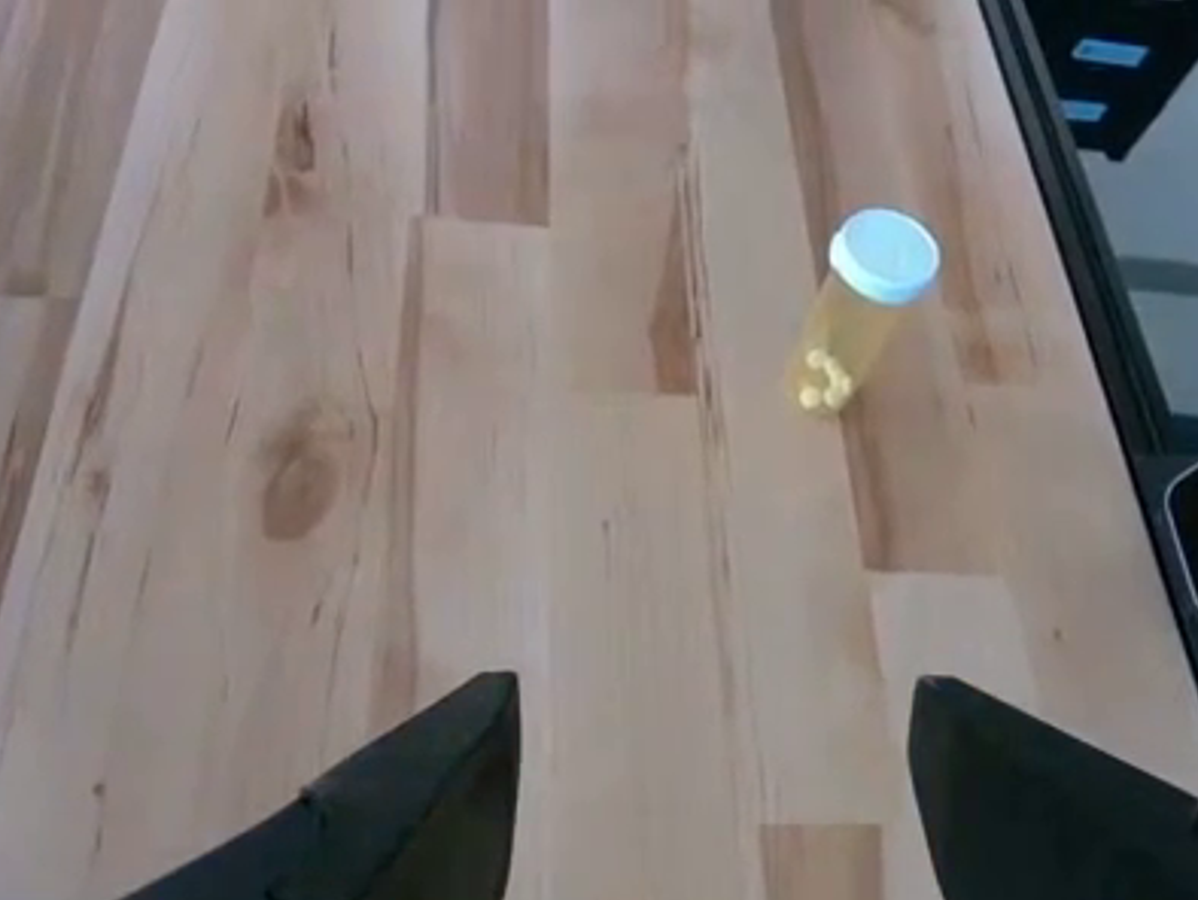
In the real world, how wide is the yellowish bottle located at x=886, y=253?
23 mm
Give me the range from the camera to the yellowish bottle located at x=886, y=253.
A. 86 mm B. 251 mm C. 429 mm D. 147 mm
B. 251 mm
